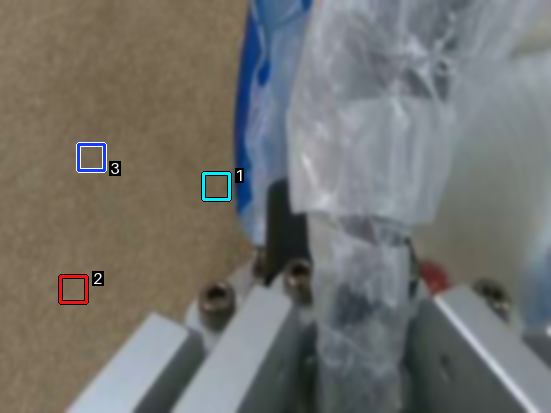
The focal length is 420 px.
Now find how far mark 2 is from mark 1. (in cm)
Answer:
13.9
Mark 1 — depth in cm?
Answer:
40.1
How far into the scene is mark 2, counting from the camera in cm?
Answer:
35.7
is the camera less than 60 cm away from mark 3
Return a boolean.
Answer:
True
